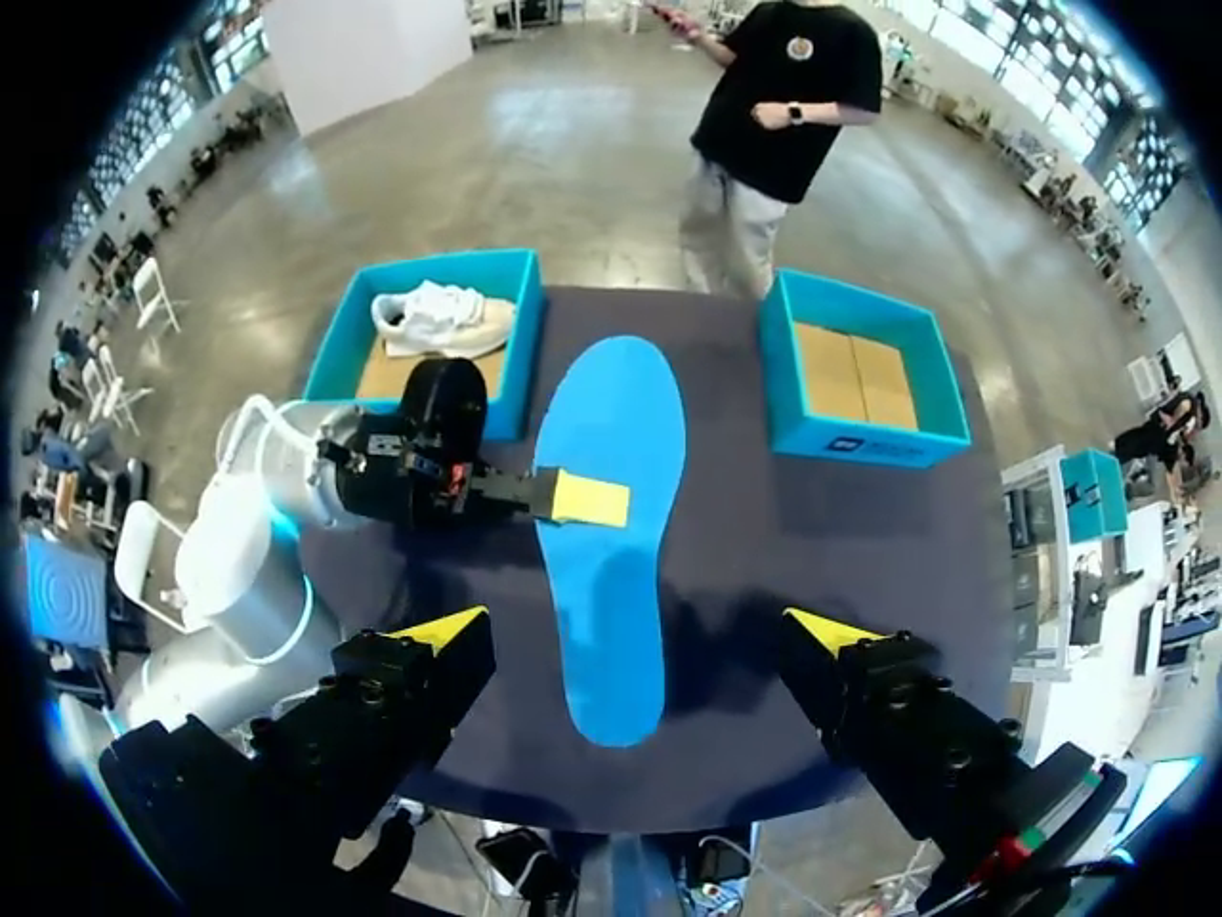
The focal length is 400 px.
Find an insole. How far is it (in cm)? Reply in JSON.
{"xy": [613, 428], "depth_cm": 23.3}
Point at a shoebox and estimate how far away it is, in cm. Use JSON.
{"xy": [860, 373], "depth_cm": 71.5}
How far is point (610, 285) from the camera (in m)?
1.729
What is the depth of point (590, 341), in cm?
69.7
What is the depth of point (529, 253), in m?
0.584
